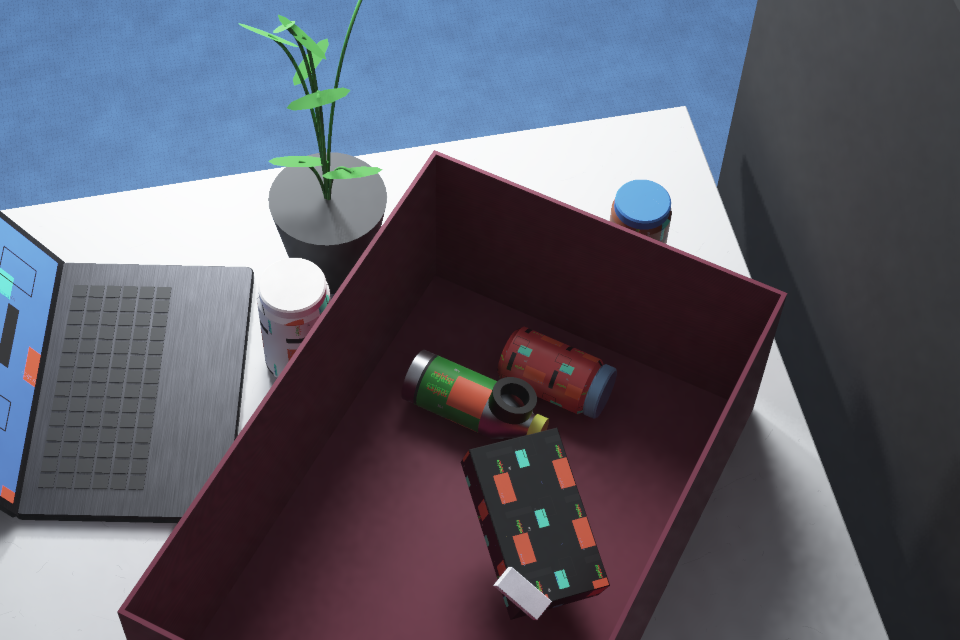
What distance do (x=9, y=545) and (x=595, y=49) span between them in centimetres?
164.1

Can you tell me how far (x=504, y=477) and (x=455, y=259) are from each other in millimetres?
341

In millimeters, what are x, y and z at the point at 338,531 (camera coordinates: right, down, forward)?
(-148, 222, 1814)

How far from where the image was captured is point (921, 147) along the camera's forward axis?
165.9 centimetres

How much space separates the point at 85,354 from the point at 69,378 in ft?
0.115

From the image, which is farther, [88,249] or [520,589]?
[88,249]

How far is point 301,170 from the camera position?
76.40 inches

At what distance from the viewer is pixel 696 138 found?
213.8 cm

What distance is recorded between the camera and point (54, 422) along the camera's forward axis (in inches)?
73.58

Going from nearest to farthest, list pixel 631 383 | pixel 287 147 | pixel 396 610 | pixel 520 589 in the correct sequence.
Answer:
1. pixel 520 589
2. pixel 396 610
3. pixel 631 383
4. pixel 287 147

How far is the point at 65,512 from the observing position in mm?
1808

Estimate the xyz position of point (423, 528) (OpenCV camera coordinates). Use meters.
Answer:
(-0.059, 0.219, 1.818)

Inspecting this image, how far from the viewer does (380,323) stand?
6.180 ft

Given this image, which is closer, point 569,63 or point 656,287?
point 656,287

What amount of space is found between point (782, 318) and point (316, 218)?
0.624m

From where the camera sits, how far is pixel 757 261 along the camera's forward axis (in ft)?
7.289

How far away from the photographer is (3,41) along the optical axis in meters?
3.075

